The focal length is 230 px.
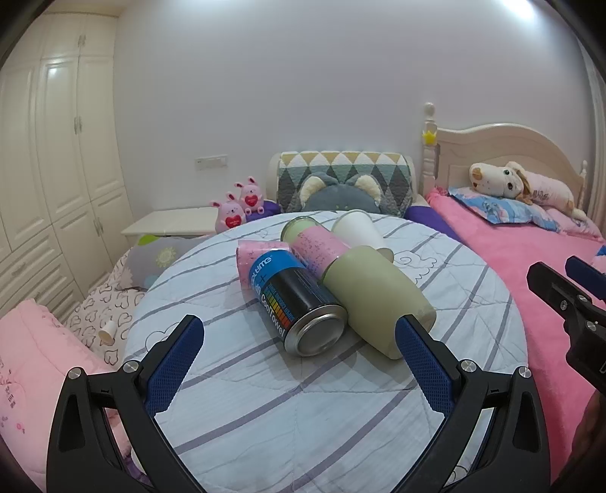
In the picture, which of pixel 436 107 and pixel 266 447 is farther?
pixel 436 107

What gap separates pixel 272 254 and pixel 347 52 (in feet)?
4.051

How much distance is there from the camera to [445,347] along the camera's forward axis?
0.074 metres

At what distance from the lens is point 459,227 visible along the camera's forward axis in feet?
2.515

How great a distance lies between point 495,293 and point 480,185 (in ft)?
3.150

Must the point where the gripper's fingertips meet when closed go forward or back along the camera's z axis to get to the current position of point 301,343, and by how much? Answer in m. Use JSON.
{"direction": "forward", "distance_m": 0.056}

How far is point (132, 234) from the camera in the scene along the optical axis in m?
1.248

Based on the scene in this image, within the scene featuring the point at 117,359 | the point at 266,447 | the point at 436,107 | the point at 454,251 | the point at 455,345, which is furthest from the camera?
the point at 436,107

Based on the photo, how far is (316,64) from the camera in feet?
3.091

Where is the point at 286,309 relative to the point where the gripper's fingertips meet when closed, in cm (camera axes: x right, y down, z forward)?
(-0.9, 1.6, 6.3)

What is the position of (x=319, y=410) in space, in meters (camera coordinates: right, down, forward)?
(0.017, 0.128, 0.154)

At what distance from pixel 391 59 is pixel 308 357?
1354 millimetres

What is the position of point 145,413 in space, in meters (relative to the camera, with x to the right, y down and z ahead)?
(-0.042, 0.045, 0.042)

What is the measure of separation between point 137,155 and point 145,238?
78.8 cm

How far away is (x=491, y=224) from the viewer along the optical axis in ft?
2.426

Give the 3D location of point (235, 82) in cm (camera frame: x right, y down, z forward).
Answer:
(-35.7, -94.8, 105.2)

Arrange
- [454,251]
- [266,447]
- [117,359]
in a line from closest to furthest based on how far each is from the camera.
[266,447], [454,251], [117,359]

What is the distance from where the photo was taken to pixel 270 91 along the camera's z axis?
106.1 centimetres

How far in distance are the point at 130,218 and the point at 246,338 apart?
2.011m

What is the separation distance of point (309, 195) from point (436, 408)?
3.251 feet

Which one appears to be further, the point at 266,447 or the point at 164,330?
the point at 164,330

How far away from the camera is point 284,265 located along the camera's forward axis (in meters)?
0.239

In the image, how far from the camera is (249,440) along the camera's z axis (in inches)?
5.06

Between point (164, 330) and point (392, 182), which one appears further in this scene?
point (392, 182)

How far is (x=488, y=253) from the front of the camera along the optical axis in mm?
584

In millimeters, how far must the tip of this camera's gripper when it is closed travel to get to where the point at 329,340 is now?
91

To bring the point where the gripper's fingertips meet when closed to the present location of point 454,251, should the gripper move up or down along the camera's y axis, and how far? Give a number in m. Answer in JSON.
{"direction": "up", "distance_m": 0.031}
